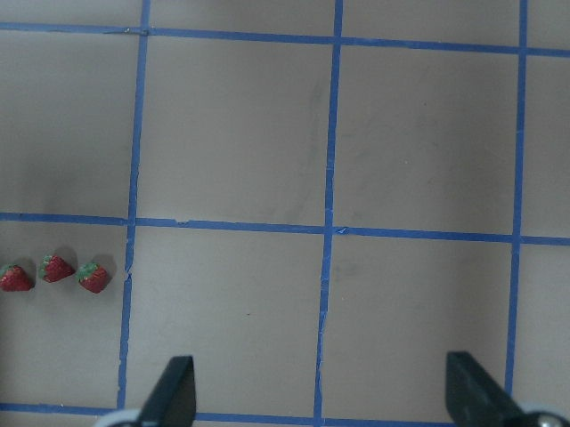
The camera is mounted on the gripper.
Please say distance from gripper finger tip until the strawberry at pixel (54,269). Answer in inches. 16.9 in.
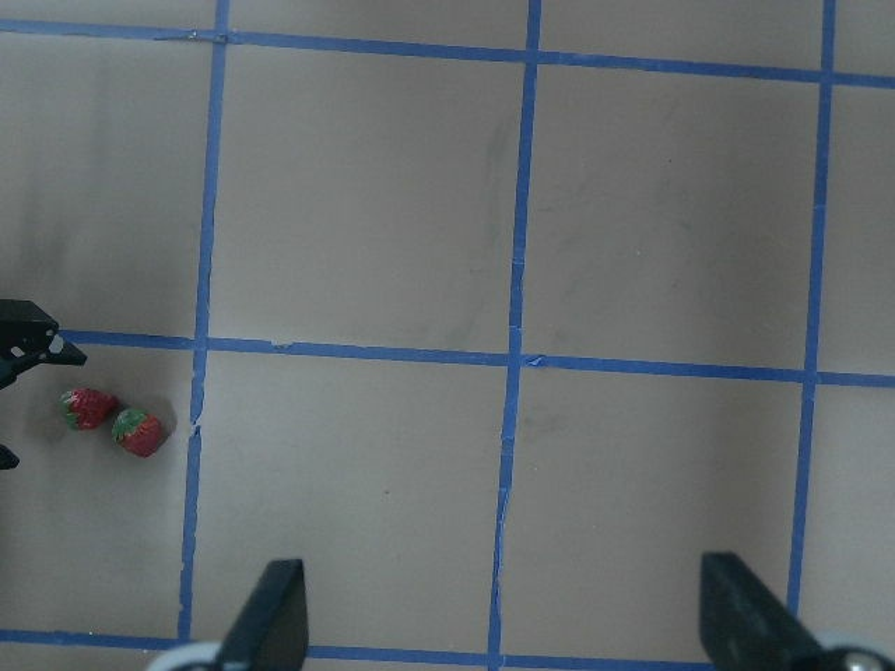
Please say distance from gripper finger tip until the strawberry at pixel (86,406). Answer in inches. 16.7 in.
